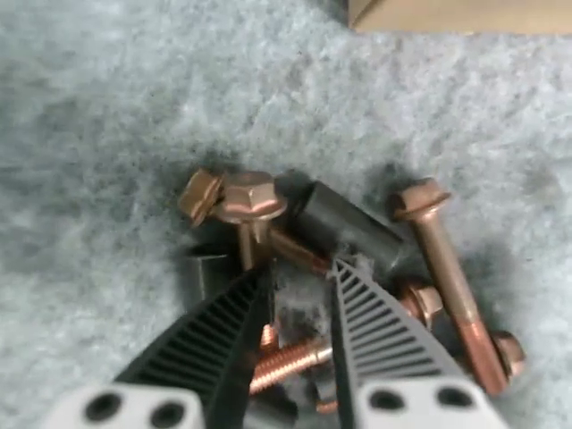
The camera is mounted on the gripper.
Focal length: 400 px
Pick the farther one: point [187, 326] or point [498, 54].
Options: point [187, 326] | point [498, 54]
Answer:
point [498, 54]
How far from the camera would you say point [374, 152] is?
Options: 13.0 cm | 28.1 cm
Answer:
13.0 cm
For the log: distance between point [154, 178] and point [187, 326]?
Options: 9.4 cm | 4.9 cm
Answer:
4.9 cm
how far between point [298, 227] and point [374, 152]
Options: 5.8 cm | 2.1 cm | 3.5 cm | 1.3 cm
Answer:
3.5 cm
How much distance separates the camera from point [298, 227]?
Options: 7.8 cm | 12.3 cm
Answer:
12.3 cm
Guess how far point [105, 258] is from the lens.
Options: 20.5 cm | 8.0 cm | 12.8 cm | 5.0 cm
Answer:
12.8 cm
